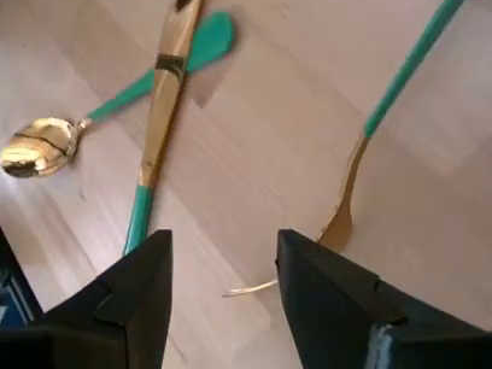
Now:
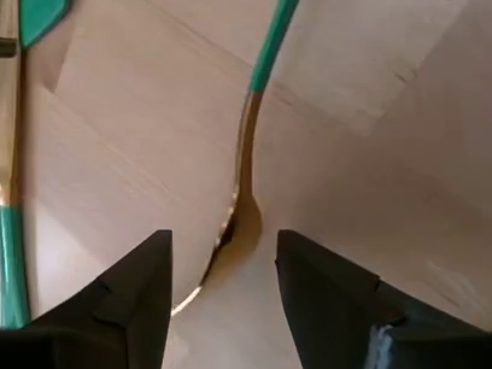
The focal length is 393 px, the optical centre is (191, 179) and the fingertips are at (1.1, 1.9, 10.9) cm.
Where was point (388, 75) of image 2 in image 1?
[470, 138]
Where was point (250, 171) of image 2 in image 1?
[351, 190]
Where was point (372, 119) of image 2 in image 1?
[452, 166]
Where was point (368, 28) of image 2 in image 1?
[460, 103]
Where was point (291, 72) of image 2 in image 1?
[395, 124]
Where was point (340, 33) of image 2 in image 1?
[439, 102]
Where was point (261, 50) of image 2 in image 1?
[377, 104]
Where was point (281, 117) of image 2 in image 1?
[383, 155]
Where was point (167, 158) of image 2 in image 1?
[285, 171]
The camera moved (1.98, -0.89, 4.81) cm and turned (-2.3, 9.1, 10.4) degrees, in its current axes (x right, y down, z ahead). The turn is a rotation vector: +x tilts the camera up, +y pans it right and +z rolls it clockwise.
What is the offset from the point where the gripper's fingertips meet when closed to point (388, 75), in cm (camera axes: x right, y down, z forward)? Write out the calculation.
In image 1: (470, 138)
Lens distortion: small, but the point shifts too little to triangulate reliably
Estimated depth: about 9.4 cm
Right of the camera = (x - centre x) * depth / focal length = (388 - 191) * 9.4 / 393 = 4.7 cm
Down from the camera = (y - centre y) * depth / focal length = (75 - 179) * 9.4 / 393 = -2.5 cm
Offset = (right, down, depth) - fingertips = (4.7, -2.5, 9.4) - (1.1, 1.9, 10.9) = (3.6, -4.4, -1.5) cm
Would the fingertips close on that exact spot? no
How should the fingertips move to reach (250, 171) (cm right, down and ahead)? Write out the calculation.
In image 1: (351, 190)
Lens distortion: small
Without the rotation = (351, 190) rotated by (2.3, -9.1, -10.4) degrees = (281, 152)
Disparity in x = 281 - 250 = 31 px
Pixels from centre = 281 - 191 = 90 px
Depth = (focal length * move right - pixels from centre * move ahead) / disparity = (393 * 1.98 - 90 * 4.81) / 31 = (778.14 - 432.9) / 31 = 345.24 / 31 = 11.1 cm
Right of the camera = (x - centre x) * depth / focal length = (250 - 191) * 11.1 / 393 = 1.7 cm
Down from the camera = (y - centre y) * depth / focal length = (171 - 179) * 11.1 / 393 = -0.2 cm
Offset = (right, down, depth) - fingertips = (1.7, -0.2, 11.1) - (1.1, 1.9, 10.9) = (0.6, -2.1, 0.2) cm
Would the fingertips close on that exact spot? no
